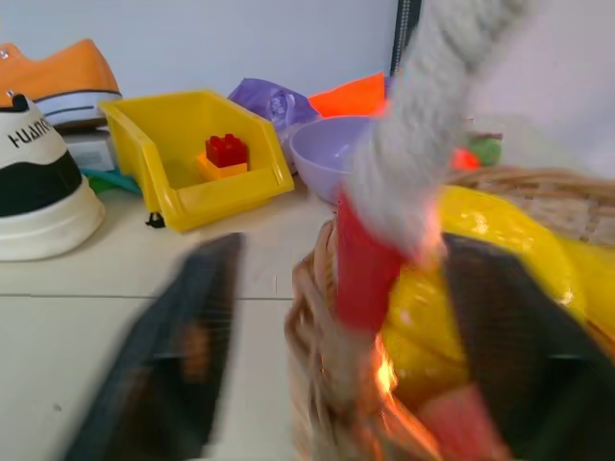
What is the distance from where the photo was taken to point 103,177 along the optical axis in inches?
15.61

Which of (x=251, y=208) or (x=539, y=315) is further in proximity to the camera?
(x=251, y=208)

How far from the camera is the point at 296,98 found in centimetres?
43.5

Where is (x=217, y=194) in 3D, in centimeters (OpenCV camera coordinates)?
(-7.5, -3.2, 33.7)

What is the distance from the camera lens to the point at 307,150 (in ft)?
1.393

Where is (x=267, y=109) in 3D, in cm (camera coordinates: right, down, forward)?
(-3.9, -13.8, 43.0)

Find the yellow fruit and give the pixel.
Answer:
(490, 240)

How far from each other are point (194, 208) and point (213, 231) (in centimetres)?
4.2

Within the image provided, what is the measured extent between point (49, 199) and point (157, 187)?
8.3 cm

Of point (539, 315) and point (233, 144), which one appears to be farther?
point (233, 144)

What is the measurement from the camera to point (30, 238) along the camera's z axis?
11.45 inches

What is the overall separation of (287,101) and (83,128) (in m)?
0.225

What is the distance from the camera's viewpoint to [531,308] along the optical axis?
68mm

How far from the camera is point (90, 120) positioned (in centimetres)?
40.4

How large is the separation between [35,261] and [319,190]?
257 millimetres

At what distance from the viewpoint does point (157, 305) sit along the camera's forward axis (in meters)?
0.068

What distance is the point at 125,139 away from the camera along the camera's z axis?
1.125ft
